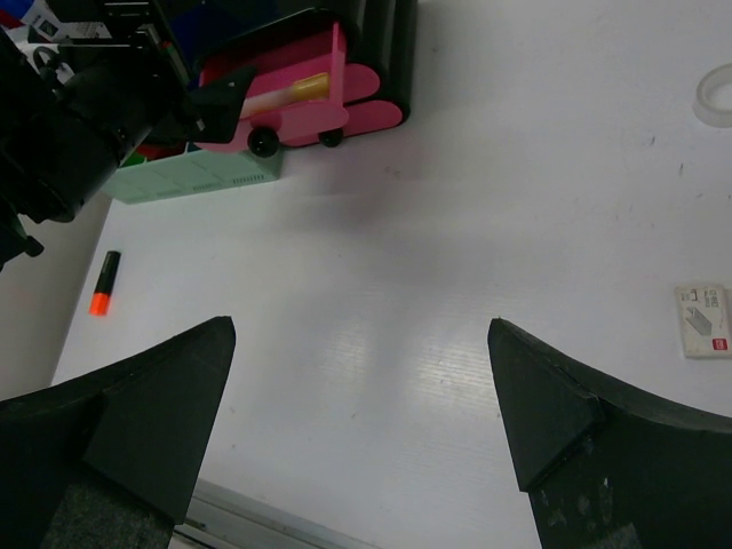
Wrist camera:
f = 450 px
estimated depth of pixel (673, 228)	37 cm
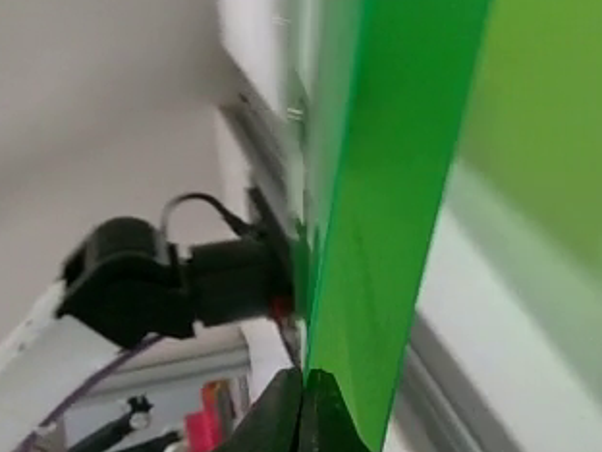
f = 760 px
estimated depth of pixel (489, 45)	20 cm
